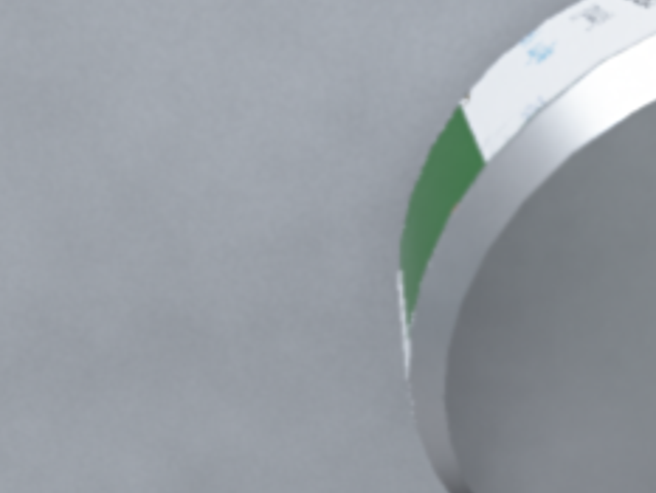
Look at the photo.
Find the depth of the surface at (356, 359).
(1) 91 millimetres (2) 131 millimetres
(2) 131 millimetres
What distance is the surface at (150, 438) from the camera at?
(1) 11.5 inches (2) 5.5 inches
(2) 5.5 inches
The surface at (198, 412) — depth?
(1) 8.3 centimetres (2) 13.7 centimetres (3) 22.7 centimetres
(2) 13.7 centimetres
